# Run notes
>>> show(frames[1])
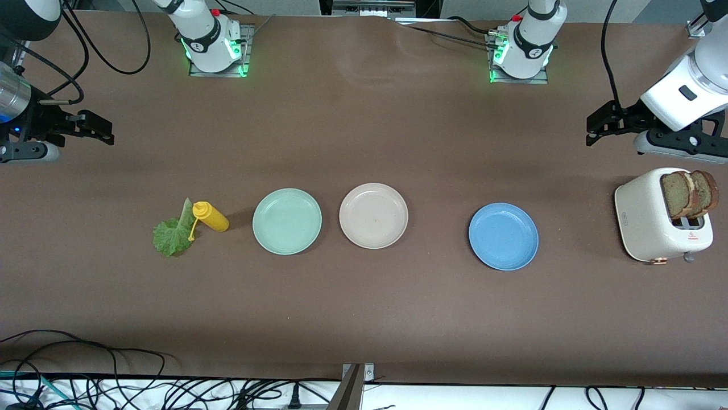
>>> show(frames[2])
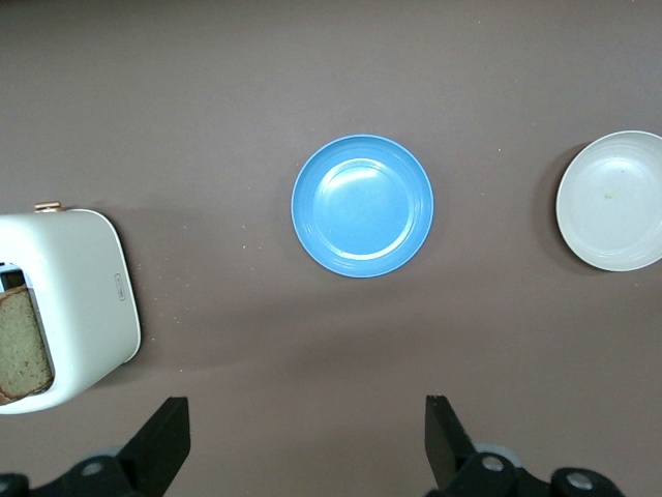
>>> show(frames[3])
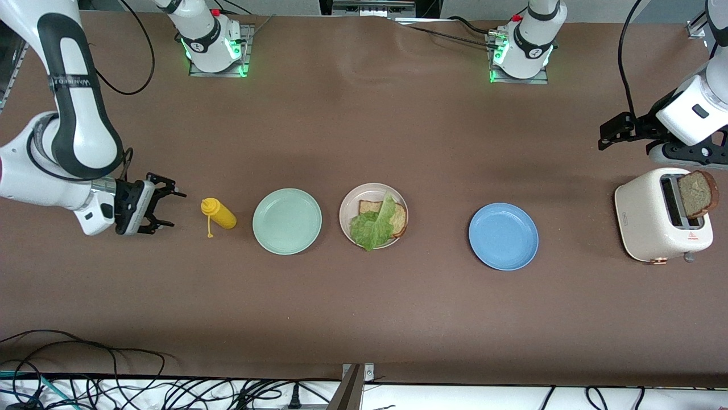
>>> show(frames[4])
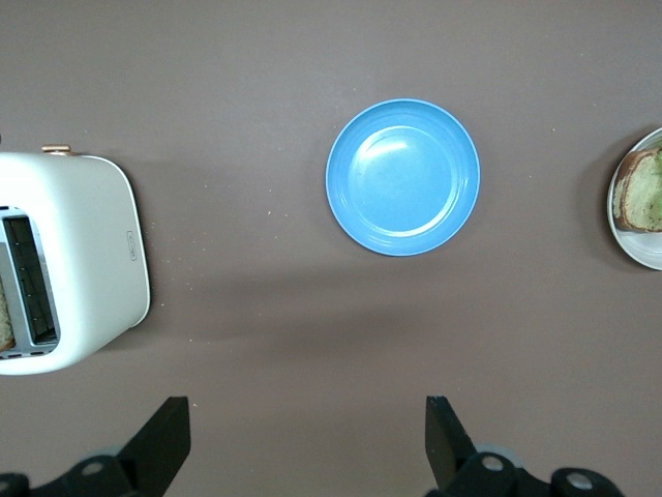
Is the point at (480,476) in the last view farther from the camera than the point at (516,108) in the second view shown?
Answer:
No.
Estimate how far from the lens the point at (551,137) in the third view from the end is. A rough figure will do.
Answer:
Approx. 0.57 meters.
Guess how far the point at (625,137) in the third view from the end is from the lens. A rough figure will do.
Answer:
Approx. 0.56 meters.
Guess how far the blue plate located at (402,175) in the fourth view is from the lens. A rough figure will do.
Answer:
Approx. 0.53 meters.
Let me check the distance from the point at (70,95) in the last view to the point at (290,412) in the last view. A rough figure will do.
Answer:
Approx. 0.52 meters.
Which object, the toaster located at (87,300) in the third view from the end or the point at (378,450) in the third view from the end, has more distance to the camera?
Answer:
The point at (378,450) in the third view from the end.
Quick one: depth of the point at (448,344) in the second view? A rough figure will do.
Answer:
Approx. 0.61 meters.
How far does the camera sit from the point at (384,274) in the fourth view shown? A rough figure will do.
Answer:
Approx. 0.56 meters.
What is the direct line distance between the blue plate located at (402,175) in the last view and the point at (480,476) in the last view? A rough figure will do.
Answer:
Approx. 0.46 meters.
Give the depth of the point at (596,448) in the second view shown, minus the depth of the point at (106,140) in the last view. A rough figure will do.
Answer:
0.11 meters.
